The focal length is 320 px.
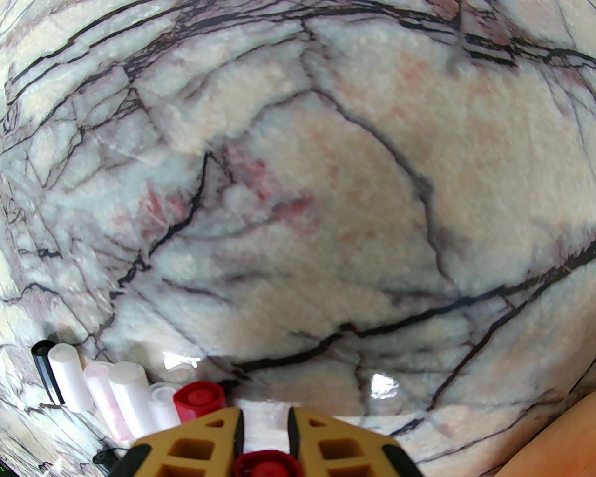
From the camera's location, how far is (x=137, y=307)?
102 millimetres

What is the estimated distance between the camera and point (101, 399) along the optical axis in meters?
0.103

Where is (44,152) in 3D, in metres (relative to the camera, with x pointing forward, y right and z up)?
(0.099, -0.093, 0.037)

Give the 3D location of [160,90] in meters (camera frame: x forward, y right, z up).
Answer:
(0.085, -0.034, 0.047)

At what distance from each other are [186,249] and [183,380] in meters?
0.050

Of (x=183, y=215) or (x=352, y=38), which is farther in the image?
(x=183, y=215)

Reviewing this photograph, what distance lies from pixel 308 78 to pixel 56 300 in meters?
0.131

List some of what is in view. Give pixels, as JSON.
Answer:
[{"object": "red cap", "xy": [267, 463]}]

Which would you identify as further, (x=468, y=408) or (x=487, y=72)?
(x=468, y=408)

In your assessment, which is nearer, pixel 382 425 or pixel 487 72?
pixel 487 72

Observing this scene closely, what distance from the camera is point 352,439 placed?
0.061m

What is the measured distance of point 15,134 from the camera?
0.334ft

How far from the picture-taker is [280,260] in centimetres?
8.8

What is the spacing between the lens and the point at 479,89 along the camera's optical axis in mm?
66

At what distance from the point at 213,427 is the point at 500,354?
0.096 meters

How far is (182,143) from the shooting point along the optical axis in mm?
87

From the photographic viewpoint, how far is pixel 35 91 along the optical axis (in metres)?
0.095

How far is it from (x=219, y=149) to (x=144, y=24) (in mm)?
57
